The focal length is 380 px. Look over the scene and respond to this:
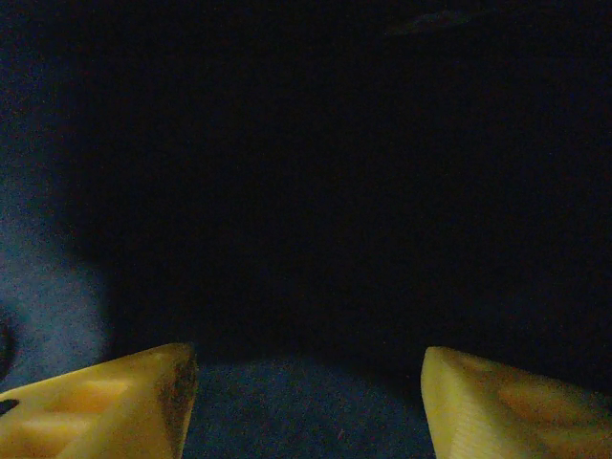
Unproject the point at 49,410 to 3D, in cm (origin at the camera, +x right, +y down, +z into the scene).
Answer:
(-4.2, 3.0, 6.2)

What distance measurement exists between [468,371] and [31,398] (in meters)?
0.082

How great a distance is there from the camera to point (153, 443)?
7.1cm

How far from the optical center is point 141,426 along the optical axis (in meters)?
0.066

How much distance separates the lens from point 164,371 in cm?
7.7

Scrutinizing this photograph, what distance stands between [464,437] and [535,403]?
0.58 inches

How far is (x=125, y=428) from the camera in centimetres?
6.1

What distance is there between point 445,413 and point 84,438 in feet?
0.222

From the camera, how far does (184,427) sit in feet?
0.285

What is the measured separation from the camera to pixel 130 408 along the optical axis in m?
0.063

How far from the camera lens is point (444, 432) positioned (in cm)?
8.1

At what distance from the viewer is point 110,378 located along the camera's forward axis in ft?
0.236

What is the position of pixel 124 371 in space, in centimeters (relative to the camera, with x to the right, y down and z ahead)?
(-3.6, 2.8, 7.4)

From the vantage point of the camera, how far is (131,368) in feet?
0.249

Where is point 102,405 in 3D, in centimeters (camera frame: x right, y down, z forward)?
(-3.9, 3.4, 7.2)

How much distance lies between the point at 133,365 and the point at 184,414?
0.062ft
